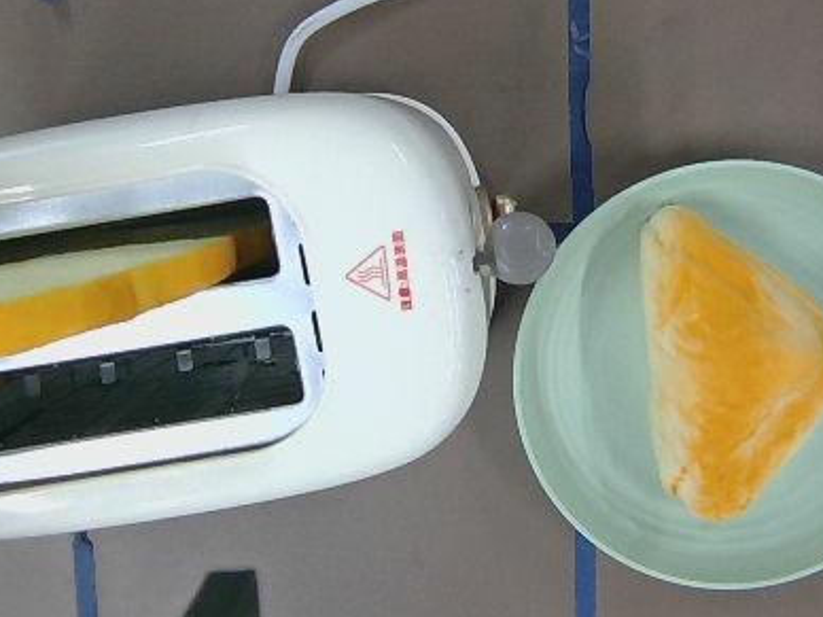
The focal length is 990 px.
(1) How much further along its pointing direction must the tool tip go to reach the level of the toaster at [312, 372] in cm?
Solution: Approximately 15 cm.
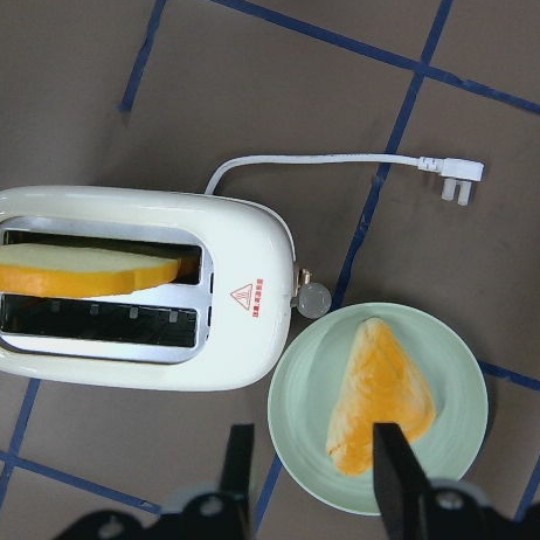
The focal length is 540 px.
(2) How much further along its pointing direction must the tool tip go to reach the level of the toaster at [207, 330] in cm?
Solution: Approximately 19 cm.
